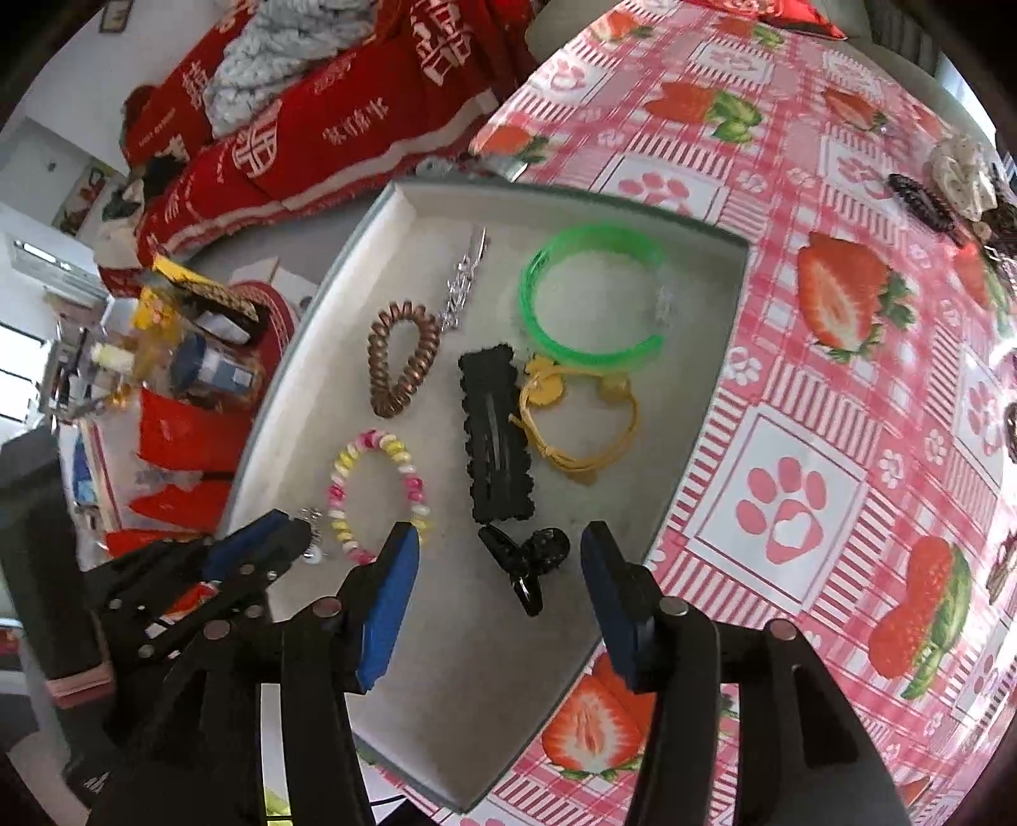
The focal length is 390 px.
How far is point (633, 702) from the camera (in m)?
0.138
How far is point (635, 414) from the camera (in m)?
0.155
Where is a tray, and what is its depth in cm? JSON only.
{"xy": [475, 681], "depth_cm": 15.8}
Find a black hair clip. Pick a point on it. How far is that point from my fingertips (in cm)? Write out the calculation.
Where the fingertips would meet: pixel (501, 541), depth ≈ 12.9 cm
Black hair clip: pixel (527, 560), depth ≈ 14.8 cm
Ahead = object depth - fingertip depth = 14.8 - 12.9 = 1.9 cm
Right of the fingertips ≈ 1.1 cm
Down from the fingertips ≈ 1.3 cm
Total distance = √(ahead² + right² + down²) = √(1.9² + 1.1² + 1.3²) = 2.6 cm
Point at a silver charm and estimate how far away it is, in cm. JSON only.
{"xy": [461, 282], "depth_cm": 19.6}
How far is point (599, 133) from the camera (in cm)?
20.3
